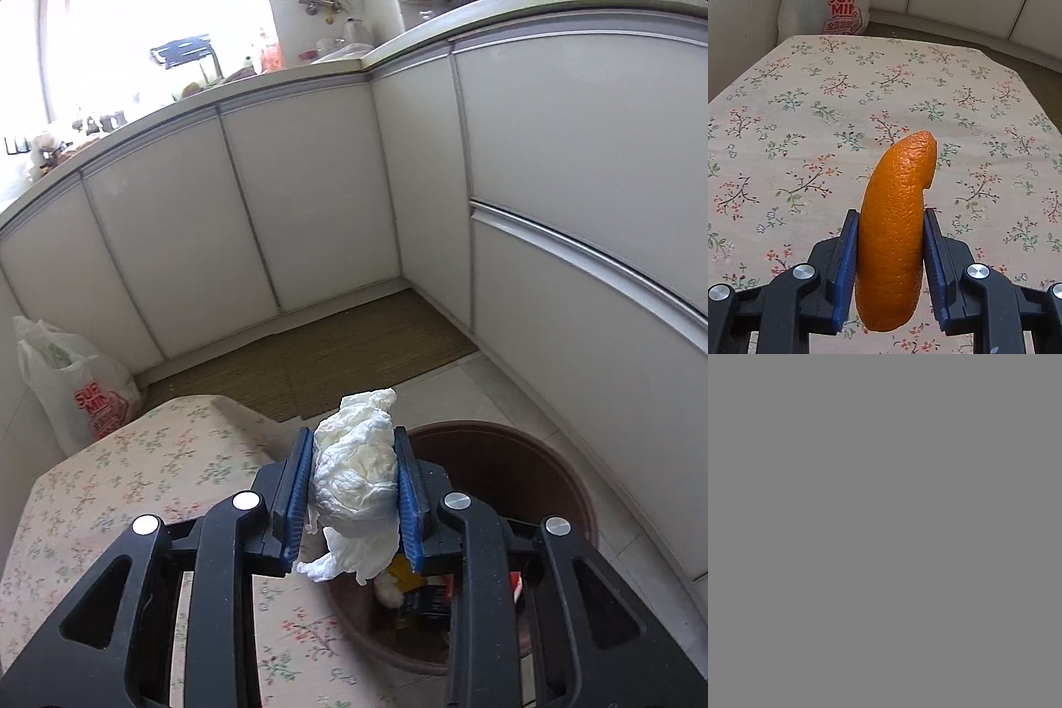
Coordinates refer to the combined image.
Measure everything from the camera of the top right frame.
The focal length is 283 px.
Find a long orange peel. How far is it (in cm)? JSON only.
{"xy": [894, 227], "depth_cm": 10.3}
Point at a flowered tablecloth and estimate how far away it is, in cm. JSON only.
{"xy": [787, 167], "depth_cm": 31.1}
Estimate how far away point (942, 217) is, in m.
0.302
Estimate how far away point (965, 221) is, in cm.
30.3
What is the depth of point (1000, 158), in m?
0.366
